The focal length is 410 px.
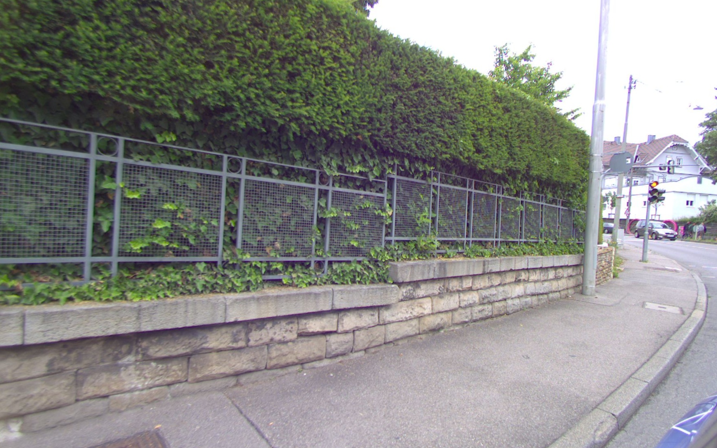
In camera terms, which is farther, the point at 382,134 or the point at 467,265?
the point at 467,265

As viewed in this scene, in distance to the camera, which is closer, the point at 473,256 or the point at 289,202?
the point at 289,202

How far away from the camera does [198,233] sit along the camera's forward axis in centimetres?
306

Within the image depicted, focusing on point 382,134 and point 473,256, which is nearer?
point 382,134

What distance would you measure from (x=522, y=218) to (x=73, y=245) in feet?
20.2

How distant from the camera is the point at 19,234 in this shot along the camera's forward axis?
2424 millimetres

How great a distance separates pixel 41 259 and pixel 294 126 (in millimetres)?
1993

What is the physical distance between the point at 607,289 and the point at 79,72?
30.6ft

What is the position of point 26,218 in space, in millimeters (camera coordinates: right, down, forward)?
(-2026, -32, 2481)

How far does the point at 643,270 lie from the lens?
41.6 ft

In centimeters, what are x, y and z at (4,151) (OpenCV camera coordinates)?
(-214, -42, 246)

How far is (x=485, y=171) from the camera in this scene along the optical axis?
583 cm

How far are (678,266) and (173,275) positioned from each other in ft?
57.6

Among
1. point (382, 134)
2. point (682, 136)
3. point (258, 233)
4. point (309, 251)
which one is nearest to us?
point (258, 233)

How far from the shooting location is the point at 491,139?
5.52 metres

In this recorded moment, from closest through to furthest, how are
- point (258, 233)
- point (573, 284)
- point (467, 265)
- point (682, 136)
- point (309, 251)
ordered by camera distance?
point (258, 233)
point (309, 251)
point (467, 265)
point (573, 284)
point (682, 136)

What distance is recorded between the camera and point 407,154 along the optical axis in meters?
4.55

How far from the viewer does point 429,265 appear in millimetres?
4490

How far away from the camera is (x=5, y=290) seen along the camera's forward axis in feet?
7.77

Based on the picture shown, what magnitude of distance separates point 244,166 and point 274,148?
1.00ft

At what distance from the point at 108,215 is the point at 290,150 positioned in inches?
59.3

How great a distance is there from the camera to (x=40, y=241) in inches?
99.1

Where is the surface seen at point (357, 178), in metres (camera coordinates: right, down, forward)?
(-0.01, -0.45, 4.11)
